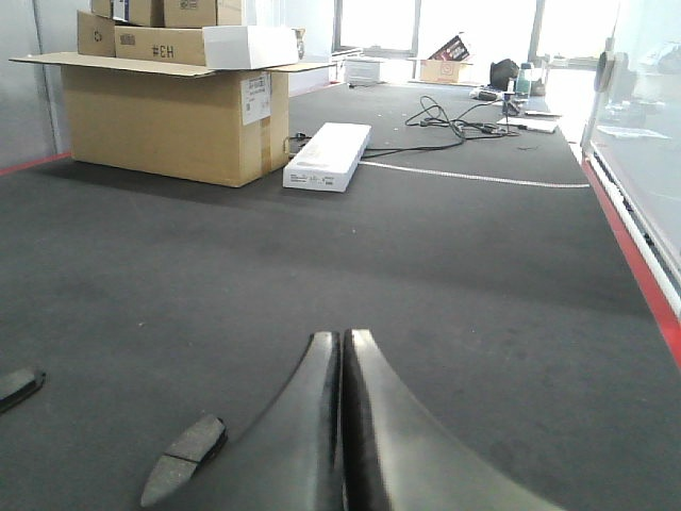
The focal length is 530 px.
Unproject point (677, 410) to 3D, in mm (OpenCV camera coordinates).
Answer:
(339, 173, 528)

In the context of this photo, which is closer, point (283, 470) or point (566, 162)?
point (283, 470)

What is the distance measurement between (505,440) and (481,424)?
0.026 m

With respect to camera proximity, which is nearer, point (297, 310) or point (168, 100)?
point (297, 310)

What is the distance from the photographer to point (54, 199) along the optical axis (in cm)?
102.9

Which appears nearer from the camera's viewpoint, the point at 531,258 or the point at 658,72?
the point at 531,258

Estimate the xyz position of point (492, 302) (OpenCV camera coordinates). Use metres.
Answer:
(0.210, 0.089, 0.721)

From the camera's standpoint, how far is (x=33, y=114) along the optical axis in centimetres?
129.8

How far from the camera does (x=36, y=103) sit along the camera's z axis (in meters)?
1.300

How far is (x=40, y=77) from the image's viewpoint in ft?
4.269

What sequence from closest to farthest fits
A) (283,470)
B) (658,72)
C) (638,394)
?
(283,470)
(638,394)
(658,72)

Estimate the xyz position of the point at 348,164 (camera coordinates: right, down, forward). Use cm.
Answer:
(2.1, -16.9, 119.6)

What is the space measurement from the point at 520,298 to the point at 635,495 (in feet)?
1.086

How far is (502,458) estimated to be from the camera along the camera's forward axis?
1.509ft

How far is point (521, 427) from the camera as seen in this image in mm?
496

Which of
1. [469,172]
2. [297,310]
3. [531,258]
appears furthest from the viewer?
[469,172]

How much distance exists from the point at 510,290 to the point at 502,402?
260mm

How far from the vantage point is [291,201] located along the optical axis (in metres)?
1.081

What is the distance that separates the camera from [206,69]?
1.005m

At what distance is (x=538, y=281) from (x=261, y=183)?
0.648 m

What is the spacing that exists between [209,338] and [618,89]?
1.352m

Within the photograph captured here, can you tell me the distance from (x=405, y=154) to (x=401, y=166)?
5.64 inches

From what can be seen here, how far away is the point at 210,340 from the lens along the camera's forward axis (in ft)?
1.988
